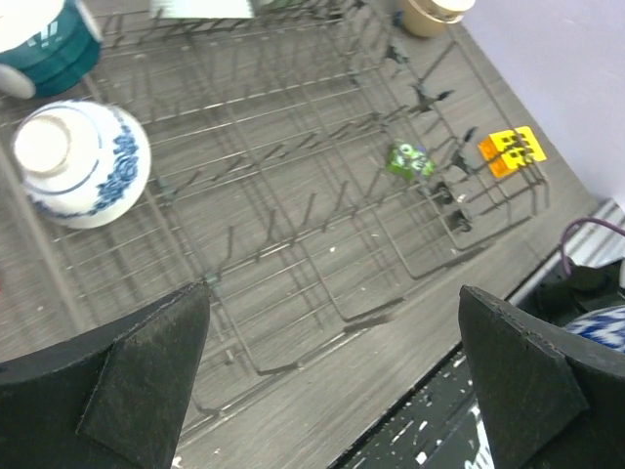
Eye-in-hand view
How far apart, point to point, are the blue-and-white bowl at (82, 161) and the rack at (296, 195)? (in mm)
Straight line: 250 millimetres.

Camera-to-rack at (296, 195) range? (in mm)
I'd estimate 538 millimetres.

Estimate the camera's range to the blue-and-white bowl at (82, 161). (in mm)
351 millimetres.

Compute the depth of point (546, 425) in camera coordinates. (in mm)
82 millimetres or so.

